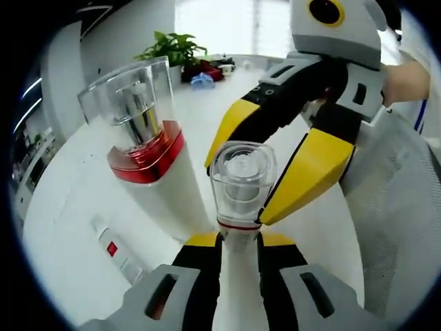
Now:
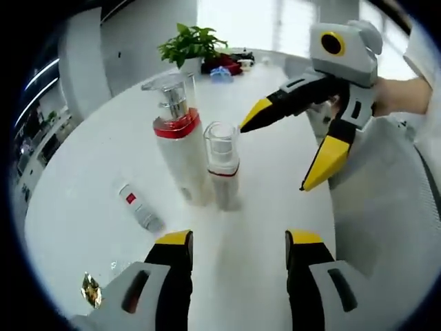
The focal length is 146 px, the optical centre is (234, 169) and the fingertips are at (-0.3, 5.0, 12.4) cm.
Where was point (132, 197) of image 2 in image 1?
[113, 247]
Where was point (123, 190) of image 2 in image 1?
[103, 237]
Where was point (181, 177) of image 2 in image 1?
[169, 226]
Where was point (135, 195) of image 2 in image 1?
[116, 245]
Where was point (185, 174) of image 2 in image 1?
[175, 225]
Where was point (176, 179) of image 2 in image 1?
[162, 227]
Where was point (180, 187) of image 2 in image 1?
[172, 236]
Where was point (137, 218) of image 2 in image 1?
[124, 276]
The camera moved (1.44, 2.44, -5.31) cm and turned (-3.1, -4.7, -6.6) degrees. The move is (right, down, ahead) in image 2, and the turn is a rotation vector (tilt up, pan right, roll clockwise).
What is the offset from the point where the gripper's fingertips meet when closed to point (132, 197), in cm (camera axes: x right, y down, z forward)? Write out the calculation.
Match in image 1: (113, 247)
Lens distortion: too large to triangulate
Depth by eye: about 17.1 cm
Right of the camera: about -15.0 cm
Down from the camera: about 4.0 cm
Offset = (right, down, depth) - fingertips = (-15.0, 4.0, 17.1) - (-0.3, 5.0, 12.4) = (-14.7, -1.0, 4.7) cm
If I closed now, would that point be between the fingertips? no
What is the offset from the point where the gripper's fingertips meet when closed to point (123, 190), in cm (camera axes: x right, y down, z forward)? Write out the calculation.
Match in image 1: (103, 237)
Lens distortion: too large to triangulate
Depth by eye: about 17.9 cm
Right of the camera: about -17.5 cm
Down from the camera: about 3.3 cm
Offset = (right, down, depth) - fingertips = (-17.5, 3.3, 17.9) - (-0.3, 5.0, 12.4) = (-17.2, -1.7, 5.5) cm
If I closed now, would that point be between the fingertips? no
